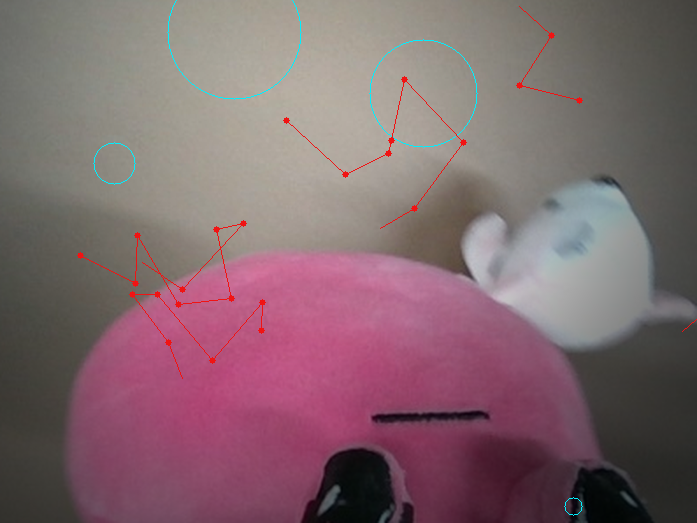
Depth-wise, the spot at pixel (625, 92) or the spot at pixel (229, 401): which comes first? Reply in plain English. Looking at the spot at pixel (625, 92) and the spot at pixel (229, 401), the camera sits closer to the spot at pixel (229, 401).
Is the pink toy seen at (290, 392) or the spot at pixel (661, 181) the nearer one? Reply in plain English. Between the pink toy seen at (290, 392) and the spot at pixel (661, 181), the one more in the foreground is the pink toy seen at (290, 392).
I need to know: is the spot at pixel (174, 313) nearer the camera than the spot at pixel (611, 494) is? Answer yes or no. No.
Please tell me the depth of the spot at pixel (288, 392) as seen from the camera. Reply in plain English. The spot at pixel (288, 392) lies at roughly 6.9 inches from the camera.
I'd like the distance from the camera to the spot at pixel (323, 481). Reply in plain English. The spot at pixel (323, 481) lies at roughly 5.7 inches from the camera.
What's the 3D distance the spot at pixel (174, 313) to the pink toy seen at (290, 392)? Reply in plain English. The estimated distance from the pink toy seen at (290, 392) to the spot at pixel (174, 313) is 1.7 inches.
